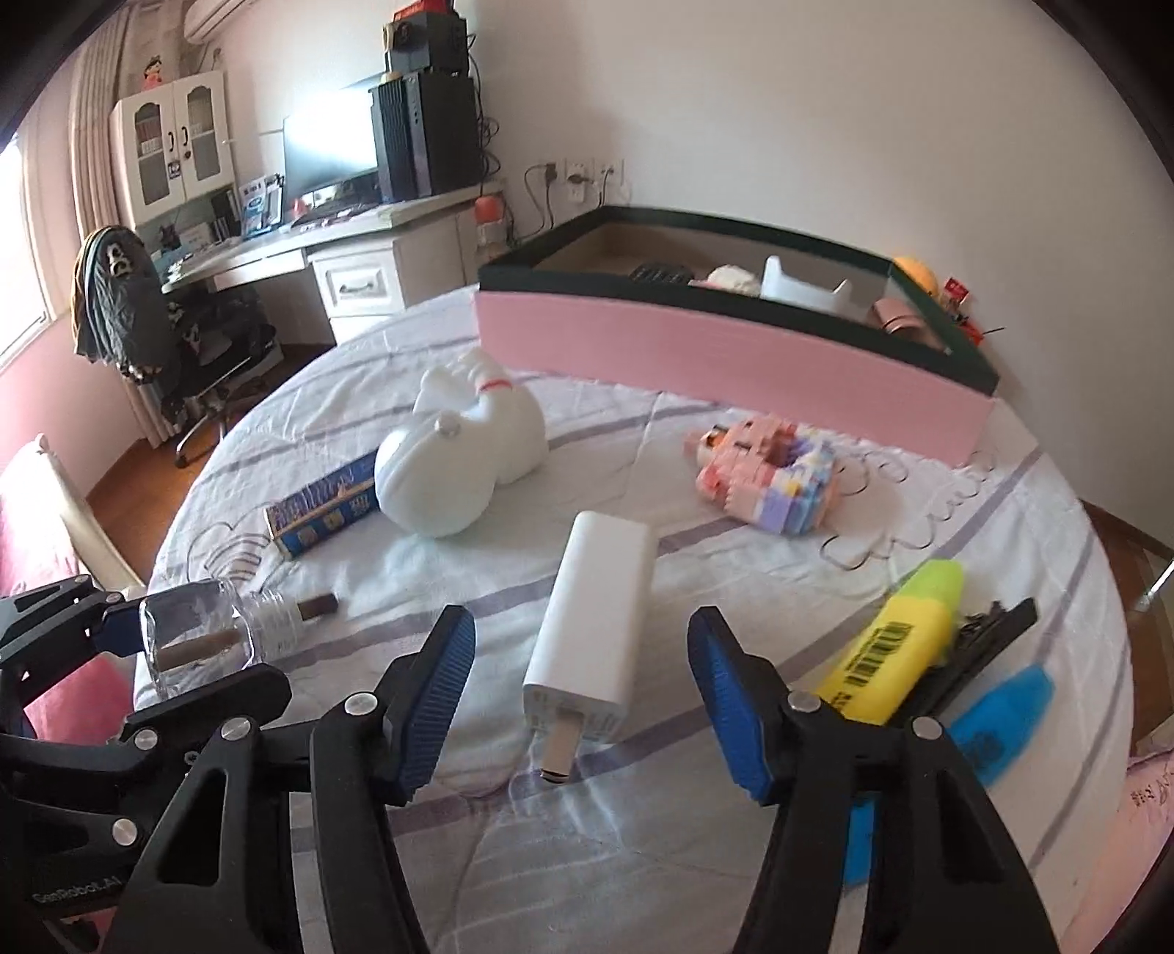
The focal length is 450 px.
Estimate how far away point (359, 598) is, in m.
0.139
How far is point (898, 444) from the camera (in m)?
0.189
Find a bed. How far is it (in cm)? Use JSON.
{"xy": [514, 830], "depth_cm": 8.9}
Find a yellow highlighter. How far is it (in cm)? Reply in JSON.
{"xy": [892, 642], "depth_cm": 10.4}
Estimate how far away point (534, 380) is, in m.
0.234
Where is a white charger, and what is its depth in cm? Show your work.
Pixel: (595, 631)
Opposite edges: (537, 637), (637, 662)
Span in pixels = sqrt((637 - 537)^2 + (662 - 637)^2) = 103 px
Actual span ≈ 2.2 cm
Distance = focal length * actual span / span in pixels = 450 * 2.2 / 103 = 9.6 cm
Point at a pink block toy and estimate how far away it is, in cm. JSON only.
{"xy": [764, 470], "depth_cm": 15.1}
